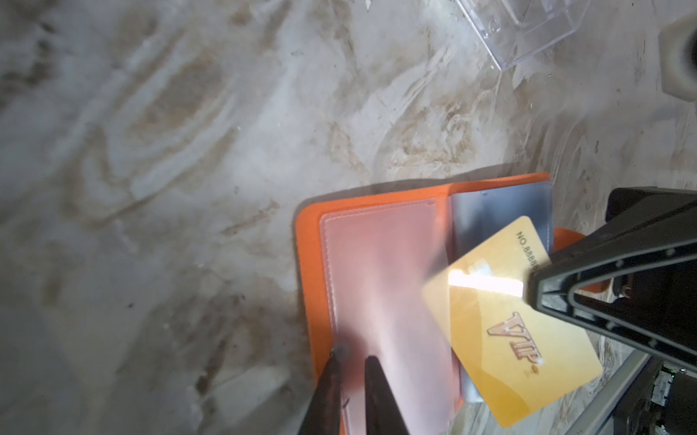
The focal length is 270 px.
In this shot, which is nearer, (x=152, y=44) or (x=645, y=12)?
(x=152, y=44)

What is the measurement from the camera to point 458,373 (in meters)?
0.125

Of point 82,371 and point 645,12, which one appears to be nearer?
point 82,371

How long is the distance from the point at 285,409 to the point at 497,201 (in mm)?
120

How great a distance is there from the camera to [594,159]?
20.3 centimetres

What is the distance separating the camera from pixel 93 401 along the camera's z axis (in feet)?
0.220

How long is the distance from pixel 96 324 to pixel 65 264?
15mm

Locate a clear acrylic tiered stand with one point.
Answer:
(524, 24)

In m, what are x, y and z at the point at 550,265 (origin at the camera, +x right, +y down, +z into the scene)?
(0.086, 0.019, 0.111)

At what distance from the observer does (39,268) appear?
0.203 feet

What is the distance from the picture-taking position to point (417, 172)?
116 mm

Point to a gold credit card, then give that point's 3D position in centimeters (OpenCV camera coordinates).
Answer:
[512,335], at (7.3, 4.9, 11.7)

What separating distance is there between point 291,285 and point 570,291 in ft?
0.367

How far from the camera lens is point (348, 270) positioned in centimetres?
9.4

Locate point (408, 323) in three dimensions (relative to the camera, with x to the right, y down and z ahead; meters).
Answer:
(0.024, 0.040, 0.106)

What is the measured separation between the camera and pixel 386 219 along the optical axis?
0.100 metres

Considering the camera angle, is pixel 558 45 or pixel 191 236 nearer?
pixel 191 236

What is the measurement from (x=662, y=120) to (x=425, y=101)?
344 millimetres

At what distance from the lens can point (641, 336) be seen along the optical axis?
0.355ft

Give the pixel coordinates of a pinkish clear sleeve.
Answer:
(388, 287)
